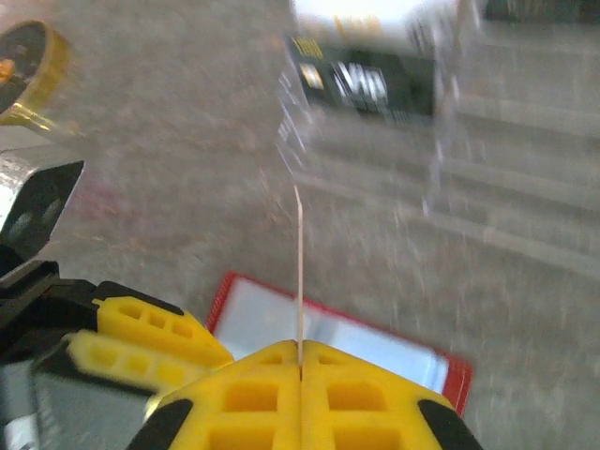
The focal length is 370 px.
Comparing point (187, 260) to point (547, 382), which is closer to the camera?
point (547, 382)

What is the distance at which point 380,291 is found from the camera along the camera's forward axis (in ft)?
0.716

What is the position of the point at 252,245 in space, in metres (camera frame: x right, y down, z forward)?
(-0.036, 0.016, 0.259)

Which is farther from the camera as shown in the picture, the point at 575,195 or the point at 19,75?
the point at 19,75

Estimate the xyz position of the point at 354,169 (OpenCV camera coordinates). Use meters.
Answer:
(0.035, -0.036, 0.249)

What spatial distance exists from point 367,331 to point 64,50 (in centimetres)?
47.4

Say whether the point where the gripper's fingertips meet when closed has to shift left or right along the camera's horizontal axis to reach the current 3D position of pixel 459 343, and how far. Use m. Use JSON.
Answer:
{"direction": "right", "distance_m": 0.083}

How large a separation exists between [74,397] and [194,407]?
7.5 centimetres

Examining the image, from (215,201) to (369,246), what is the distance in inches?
4.98

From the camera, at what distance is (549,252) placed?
0.193 metres

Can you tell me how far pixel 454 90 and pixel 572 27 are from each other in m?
0.051

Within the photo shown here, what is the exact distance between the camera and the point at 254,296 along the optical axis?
0.245m

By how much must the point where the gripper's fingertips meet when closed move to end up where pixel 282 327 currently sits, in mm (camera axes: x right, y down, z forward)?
(-13, 29, 130)

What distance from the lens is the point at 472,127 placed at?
229 millimetres

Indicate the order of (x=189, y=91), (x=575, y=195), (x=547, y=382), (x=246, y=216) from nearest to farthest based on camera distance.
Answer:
(x=547, y=382), (x=575, y=195), (x=246, y=216), (x=189, y=91)

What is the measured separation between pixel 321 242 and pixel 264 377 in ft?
0.564

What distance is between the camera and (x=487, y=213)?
8.25 inches

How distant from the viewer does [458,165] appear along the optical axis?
224 millimetres

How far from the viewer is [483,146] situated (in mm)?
223

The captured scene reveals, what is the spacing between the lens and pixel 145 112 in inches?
13.69

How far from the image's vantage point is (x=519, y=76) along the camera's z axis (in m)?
0.170

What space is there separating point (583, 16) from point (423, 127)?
3.27 inches

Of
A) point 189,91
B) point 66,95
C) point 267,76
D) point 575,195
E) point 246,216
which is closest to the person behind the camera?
point 575,195

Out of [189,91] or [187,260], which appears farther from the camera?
[189,91]

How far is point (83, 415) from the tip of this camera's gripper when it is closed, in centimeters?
7.6

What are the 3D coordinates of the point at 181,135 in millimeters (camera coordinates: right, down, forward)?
(-107, -76, 321)

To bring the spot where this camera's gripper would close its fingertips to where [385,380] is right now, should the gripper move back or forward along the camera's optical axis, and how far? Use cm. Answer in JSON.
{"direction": "back", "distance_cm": 2.3}
